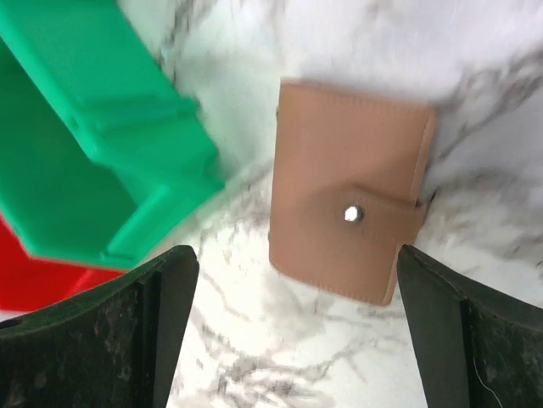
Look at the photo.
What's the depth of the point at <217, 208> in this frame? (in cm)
25.6 centimetres, roughly.
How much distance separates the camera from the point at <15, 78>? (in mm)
283 millimetres or so.
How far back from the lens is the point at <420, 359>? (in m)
0.114 metres.
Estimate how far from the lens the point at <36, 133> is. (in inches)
I'd estimate 10.9 inches.
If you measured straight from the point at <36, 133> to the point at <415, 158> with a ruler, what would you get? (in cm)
approx 26.0 centimetres
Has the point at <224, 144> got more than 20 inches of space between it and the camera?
No
